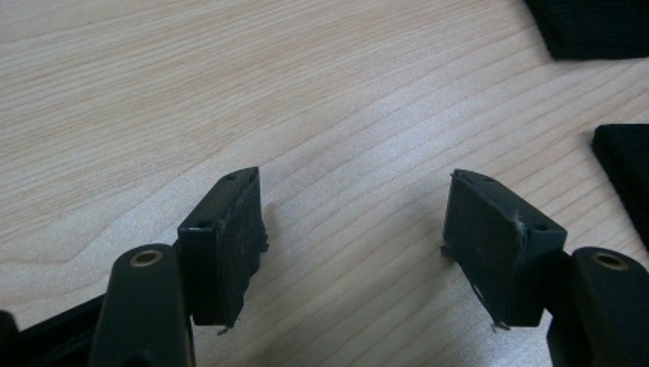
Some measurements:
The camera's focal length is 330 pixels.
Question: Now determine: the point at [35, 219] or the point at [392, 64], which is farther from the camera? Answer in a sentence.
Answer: My answer is the point at [392, 64].

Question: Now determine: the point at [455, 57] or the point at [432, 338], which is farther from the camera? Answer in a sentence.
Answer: My answer is the point at [455, 57].

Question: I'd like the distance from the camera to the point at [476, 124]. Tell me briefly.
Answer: 0.122 m.

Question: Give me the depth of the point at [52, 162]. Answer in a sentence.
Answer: The depth is 0.115 m.

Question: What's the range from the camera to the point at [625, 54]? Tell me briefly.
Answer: Maybe 0.133 m.

